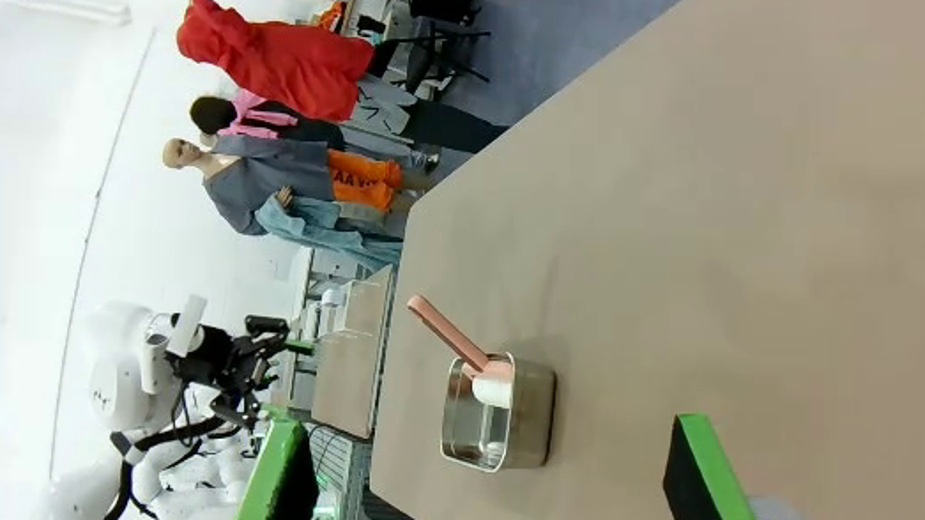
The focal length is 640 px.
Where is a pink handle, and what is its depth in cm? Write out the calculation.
Pixel: (453, 336)
Opposite edges: (410, 298), (483, 365)
Size in pixels = sqrt((483 - 410)^2 + (365 - 298)^2) = 99 px
Physical size ≈ 10.6 cm
Depth = focal length * physical size / size in pixels = 640 * 10.6 / 99 = 68.5 cm
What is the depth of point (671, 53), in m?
0.595
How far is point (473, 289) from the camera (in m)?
0.931
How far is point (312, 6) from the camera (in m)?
4.402
